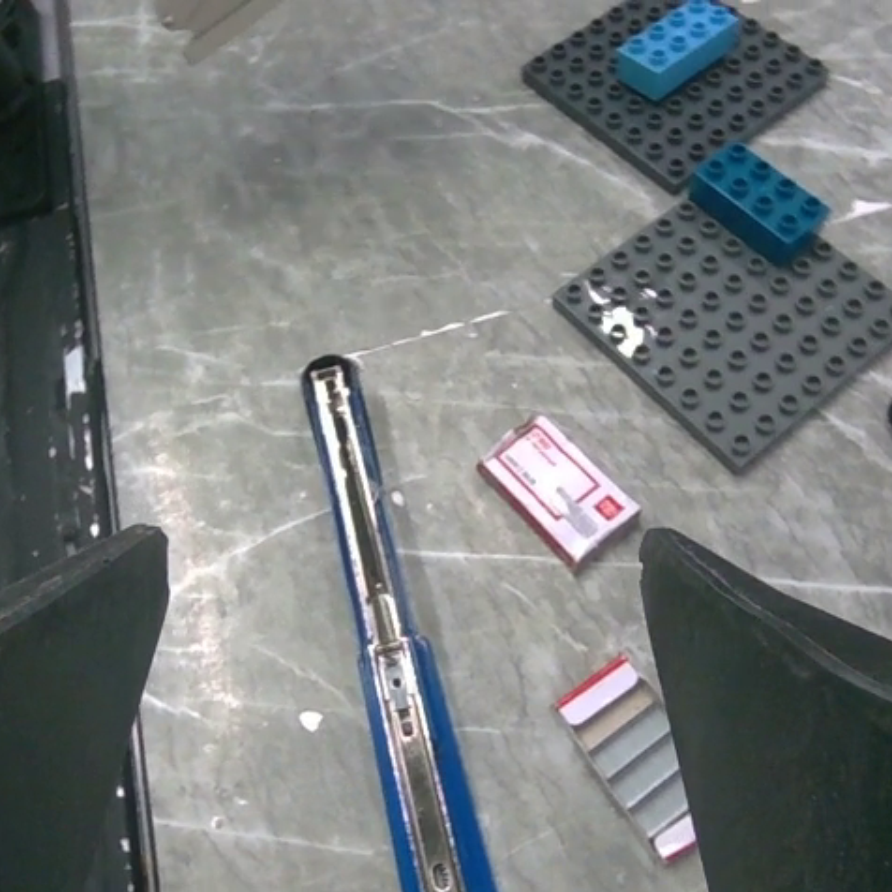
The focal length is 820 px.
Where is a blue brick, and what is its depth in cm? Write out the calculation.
Pixel: (761, 205)
Edge pixels: (703, 165), (811, 243)
Span in pixels = √((811 - 703)² + (243 - 165)²) = 133 px
True span ≈ 6.7 cm
Distance from the camera = focal length · true span / span in pixels = 820 · 6.7 / 133 = 41.3 cm
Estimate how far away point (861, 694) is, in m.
0.074
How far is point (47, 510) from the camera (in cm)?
39.9
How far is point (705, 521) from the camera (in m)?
0.368
